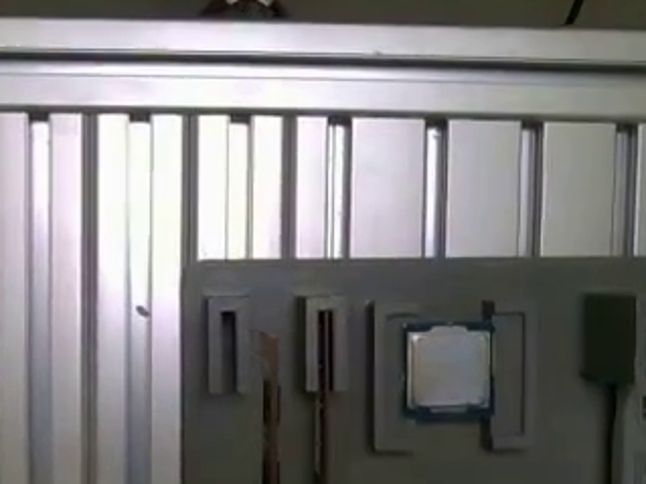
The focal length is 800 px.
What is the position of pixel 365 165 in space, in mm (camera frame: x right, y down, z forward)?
(16, -30, 331)

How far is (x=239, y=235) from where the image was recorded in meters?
0.32

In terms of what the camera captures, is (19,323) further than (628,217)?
No

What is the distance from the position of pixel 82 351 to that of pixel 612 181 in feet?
0.74

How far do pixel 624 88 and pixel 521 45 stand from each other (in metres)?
0.05

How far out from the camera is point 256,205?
1.059 ft

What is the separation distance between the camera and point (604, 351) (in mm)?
319

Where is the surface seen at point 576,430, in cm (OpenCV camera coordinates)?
(10.1, 7.6, 33.3)

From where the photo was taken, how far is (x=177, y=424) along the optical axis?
1.017 ft

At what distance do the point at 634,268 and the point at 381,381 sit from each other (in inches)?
4.49

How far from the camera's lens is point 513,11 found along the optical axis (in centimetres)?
124.4

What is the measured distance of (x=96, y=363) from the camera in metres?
0.31

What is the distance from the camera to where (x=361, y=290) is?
1.052ft

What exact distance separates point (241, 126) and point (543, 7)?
1.03 m

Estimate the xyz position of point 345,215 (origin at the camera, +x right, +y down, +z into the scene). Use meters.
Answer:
(0.008, -0.010, 0.328)

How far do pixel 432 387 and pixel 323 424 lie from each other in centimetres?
4.4

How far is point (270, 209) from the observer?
1.061ft

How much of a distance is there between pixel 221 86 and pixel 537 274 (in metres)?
0.15

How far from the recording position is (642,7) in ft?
4.27

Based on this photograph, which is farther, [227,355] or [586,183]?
[586,183]
